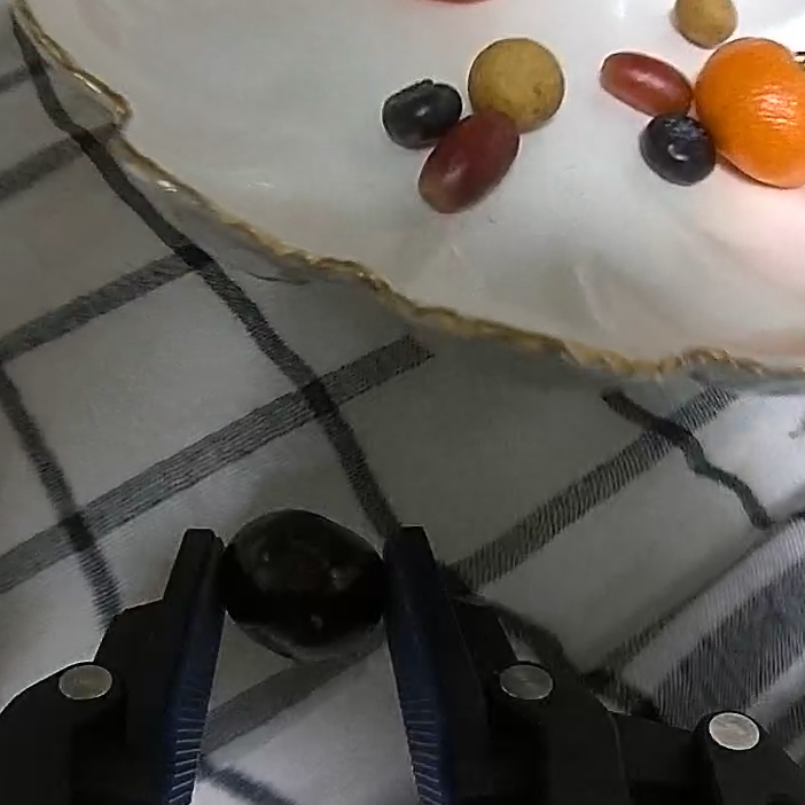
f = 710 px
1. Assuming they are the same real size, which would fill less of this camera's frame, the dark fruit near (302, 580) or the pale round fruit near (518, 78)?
the pale round fruit
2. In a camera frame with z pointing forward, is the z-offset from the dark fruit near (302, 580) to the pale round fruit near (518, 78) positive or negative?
positive
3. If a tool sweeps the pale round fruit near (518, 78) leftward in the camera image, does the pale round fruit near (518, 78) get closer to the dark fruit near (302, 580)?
yes
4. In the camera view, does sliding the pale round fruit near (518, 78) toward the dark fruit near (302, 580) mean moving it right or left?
left
